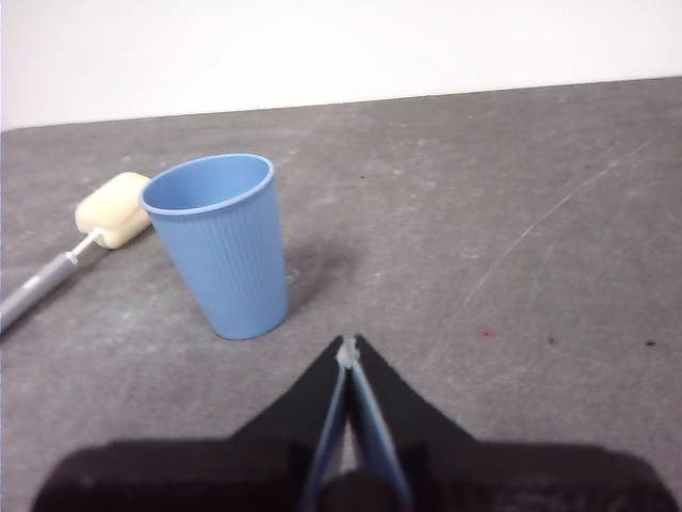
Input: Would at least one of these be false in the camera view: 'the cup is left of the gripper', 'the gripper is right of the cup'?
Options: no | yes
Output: no
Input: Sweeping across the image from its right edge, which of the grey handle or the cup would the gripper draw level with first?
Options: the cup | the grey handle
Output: the cup
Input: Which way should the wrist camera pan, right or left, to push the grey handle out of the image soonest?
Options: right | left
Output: right
